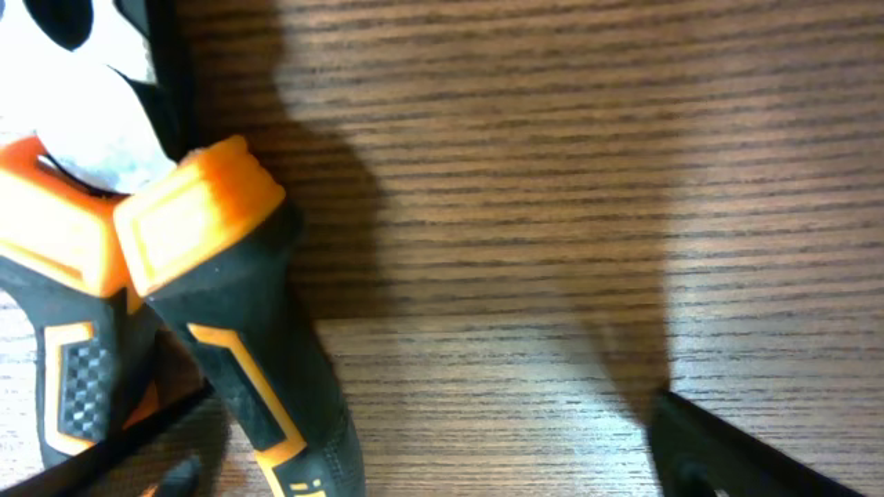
Robot, how far are your fingertips from the pliers?
64 mm
